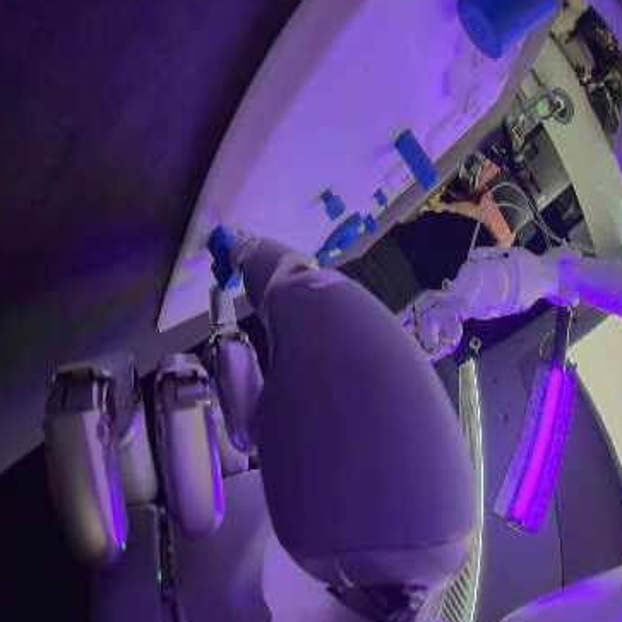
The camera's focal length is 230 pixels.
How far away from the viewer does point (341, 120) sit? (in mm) 96 millimeters.
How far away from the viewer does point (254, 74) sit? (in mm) 70 millimeters.
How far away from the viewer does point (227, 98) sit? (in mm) 72 millimeters.
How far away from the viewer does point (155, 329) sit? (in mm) 169 millimeters.
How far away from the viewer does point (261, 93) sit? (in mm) 72 millimeters.
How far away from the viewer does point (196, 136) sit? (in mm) 76 millimeters.
